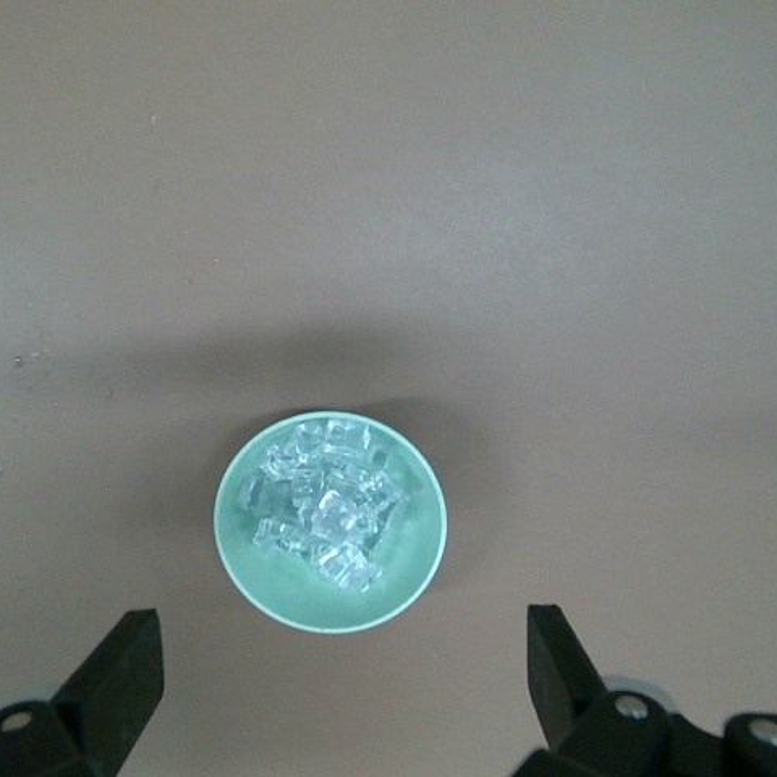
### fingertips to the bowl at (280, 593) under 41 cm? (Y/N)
Y.

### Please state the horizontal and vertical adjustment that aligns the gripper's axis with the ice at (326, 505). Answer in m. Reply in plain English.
The sideways and vertical offset from the gripper's axis to the ice at (326, 505) is 0.024 m left and 0.036 m down.

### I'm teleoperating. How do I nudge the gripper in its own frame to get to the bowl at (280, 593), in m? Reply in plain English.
Measured from the fingertips in gripper coordinates, the bowl at (280, 593) lies 0.052 m left, 0.090 m down and 0.212 m forward.

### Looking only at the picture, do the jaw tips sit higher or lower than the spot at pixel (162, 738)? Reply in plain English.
The jaw tips are higher in the picture.

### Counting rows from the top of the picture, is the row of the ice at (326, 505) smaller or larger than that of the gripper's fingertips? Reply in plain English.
The row number is smaller for the ice at (326, 505).

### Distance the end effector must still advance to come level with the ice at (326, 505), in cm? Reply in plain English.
Measured along the approach axis, the fingertips are short of the ice at (326, 505) by 21.7 cm.

